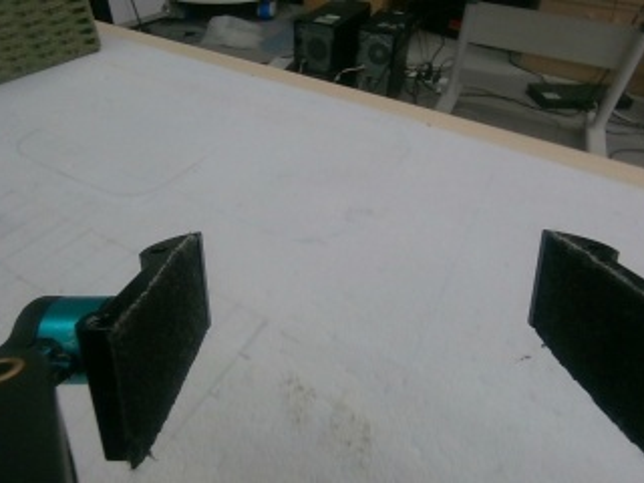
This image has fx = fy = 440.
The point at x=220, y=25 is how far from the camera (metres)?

That's 2.575 metres.

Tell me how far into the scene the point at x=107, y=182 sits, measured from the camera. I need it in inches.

The depth is 12.5 inches.

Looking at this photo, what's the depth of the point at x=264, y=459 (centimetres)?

About 18.0 centimetres.

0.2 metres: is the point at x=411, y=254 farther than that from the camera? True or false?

True.

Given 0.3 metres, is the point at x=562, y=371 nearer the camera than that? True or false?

True.

